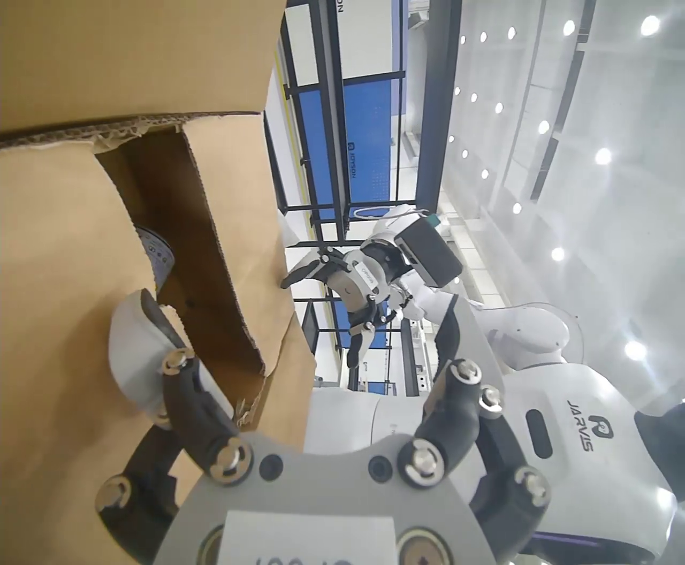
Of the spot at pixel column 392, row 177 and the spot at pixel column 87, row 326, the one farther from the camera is the spot at pixel column 392, row 177.
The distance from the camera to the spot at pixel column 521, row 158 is 4.93 meters.
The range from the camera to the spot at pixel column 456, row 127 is 6.02 meters.
